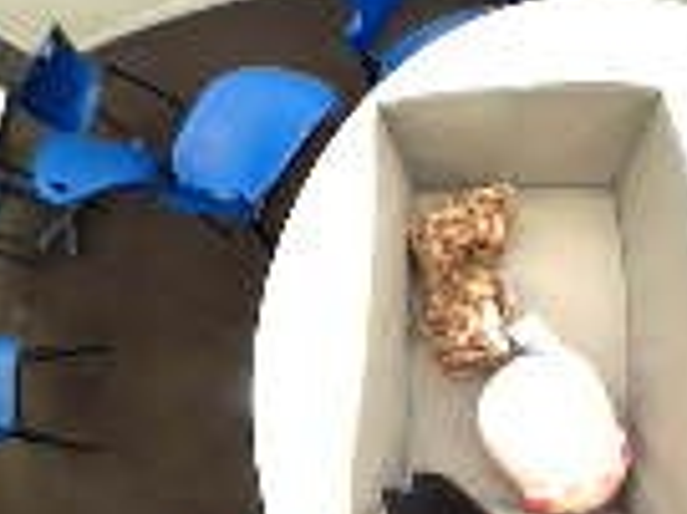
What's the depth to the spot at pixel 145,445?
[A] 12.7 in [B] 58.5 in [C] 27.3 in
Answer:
B
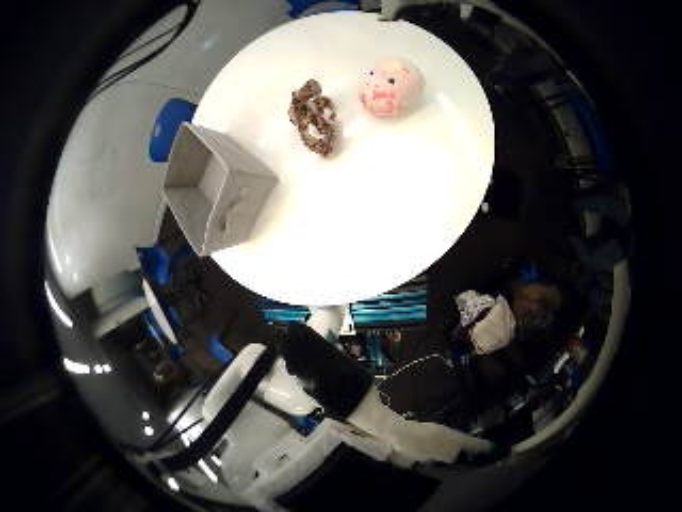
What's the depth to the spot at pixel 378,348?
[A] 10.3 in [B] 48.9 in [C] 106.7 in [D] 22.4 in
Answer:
D
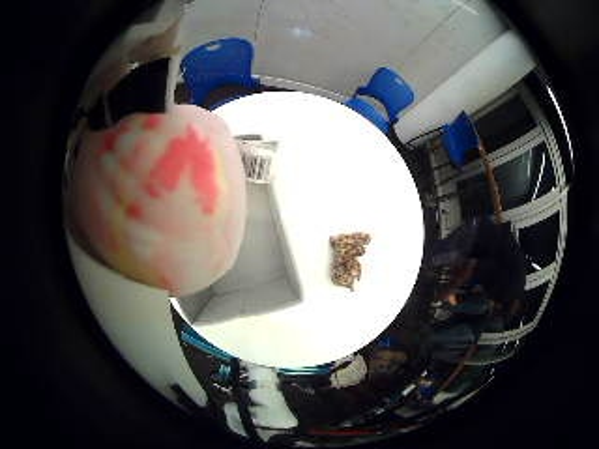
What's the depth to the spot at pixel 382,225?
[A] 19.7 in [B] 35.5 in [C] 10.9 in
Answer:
A
